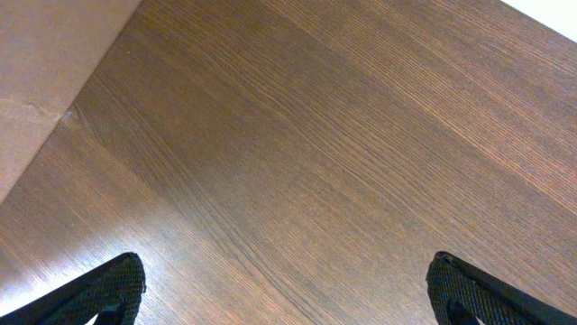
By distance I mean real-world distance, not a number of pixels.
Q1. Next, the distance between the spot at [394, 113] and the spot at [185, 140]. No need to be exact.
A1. 0.26m.

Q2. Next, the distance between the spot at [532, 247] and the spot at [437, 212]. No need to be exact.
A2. 0.10m.

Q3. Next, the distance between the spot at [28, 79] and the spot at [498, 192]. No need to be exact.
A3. 0.56m.

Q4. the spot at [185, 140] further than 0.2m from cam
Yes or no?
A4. Yes.

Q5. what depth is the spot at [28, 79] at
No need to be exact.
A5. 0.35m.

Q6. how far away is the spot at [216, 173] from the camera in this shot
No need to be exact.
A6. 0.37m.

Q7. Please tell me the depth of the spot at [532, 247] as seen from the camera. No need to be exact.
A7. 0.30m.

